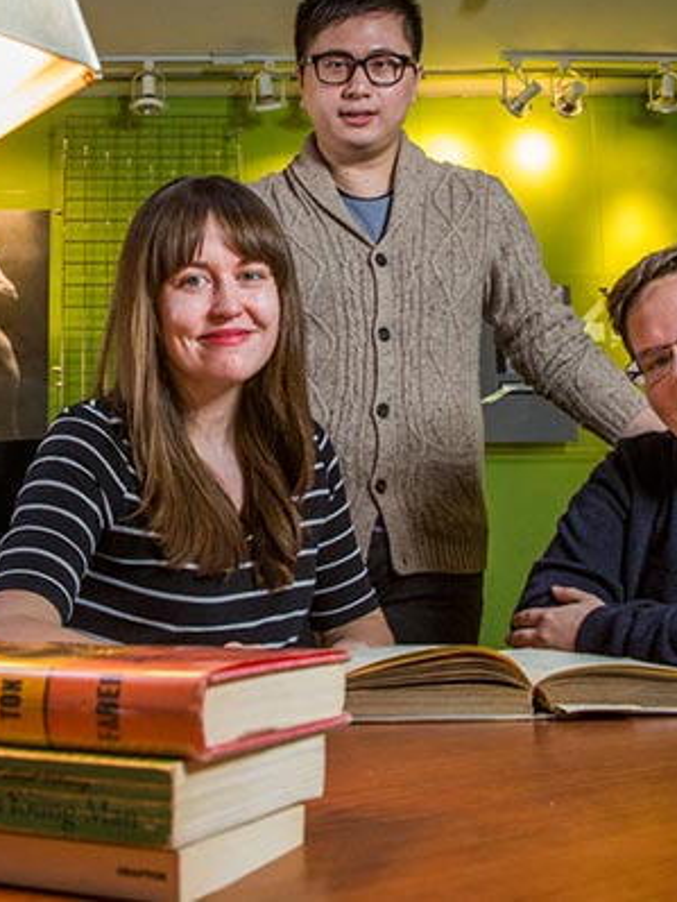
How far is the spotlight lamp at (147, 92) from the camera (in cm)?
383.8
